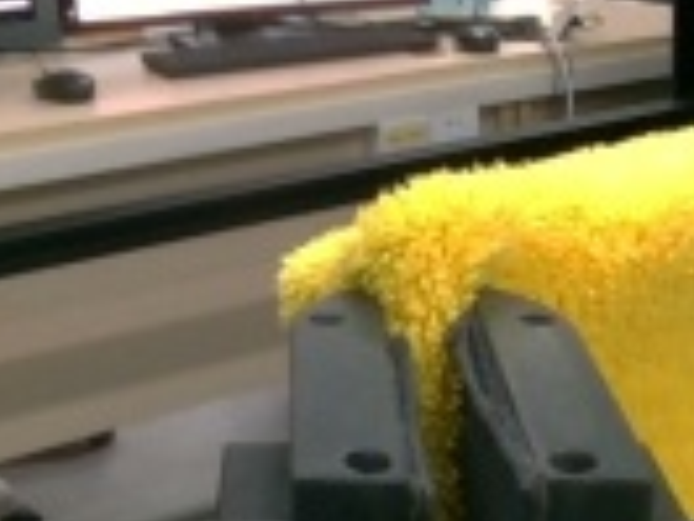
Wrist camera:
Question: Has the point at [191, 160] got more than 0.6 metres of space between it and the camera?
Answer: yes

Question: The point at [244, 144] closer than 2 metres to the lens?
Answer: yes

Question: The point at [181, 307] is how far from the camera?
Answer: about 1.49 metres

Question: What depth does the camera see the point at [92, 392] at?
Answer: about 1.45 metres

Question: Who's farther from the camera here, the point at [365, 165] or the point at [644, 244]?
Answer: the point at [365, 165]

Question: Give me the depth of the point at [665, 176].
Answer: about 0.13 metres

